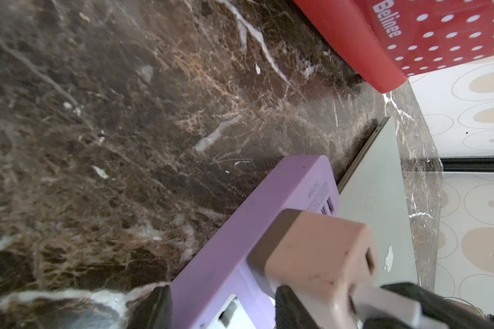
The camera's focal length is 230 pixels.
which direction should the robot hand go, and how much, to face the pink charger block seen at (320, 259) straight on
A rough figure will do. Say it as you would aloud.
four centimetres to the right and one centimetre up
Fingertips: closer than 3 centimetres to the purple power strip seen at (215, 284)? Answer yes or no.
yes
